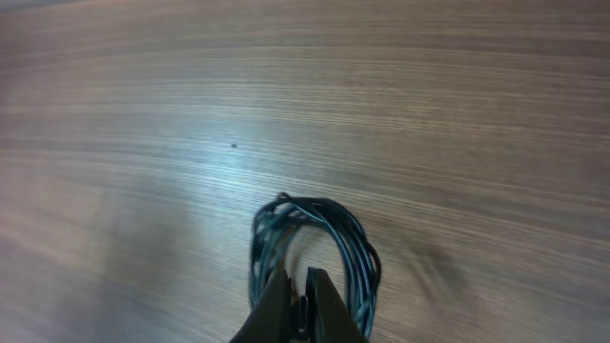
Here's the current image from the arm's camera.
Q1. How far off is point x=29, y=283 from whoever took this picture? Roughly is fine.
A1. Depth: 0.39 meters.

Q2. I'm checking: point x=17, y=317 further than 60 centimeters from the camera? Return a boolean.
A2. false

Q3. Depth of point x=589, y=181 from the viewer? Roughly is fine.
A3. It's about 0.20 meters away.

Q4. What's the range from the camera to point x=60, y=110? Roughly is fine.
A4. It's about 0.45 meters away.

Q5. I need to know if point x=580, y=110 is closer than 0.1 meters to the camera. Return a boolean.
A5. false

